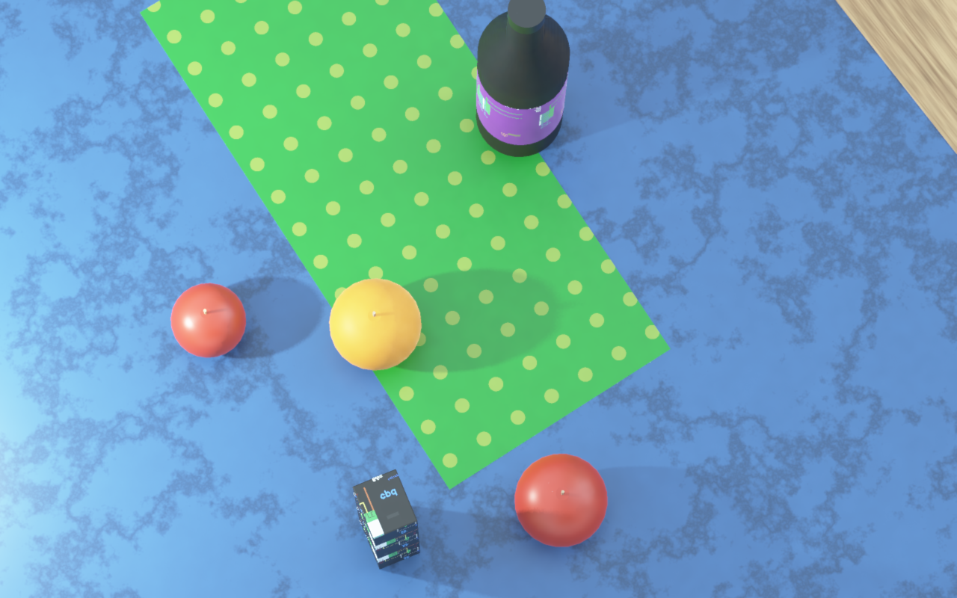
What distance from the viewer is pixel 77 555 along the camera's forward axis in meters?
2.63

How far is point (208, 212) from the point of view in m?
2.70

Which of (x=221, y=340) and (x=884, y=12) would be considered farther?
(x=884, y=12)

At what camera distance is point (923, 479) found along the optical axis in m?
2.65

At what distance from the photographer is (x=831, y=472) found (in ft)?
8.71

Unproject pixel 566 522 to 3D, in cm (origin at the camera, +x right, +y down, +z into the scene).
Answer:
(7.3, 18.6, 257.6)

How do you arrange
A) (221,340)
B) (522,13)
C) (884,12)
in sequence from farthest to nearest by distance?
(884,12) → (221,340) → (522,13)

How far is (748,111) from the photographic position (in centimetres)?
272.3

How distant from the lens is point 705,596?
8.626ft

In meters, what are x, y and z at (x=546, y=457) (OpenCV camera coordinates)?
(0.057, 0.133, 2.604)

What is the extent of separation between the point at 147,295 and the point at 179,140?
0.465ft

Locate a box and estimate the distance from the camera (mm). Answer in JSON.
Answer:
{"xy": [387, 519], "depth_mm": 2456}

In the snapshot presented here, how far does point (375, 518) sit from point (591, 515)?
0.709 feet

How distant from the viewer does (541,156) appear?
271.2 cm

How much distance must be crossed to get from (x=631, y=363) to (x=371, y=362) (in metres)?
0.23

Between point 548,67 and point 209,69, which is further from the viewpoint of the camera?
point 209,69

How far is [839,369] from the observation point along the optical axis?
267.3 centimetres

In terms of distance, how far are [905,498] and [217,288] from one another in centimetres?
61.4
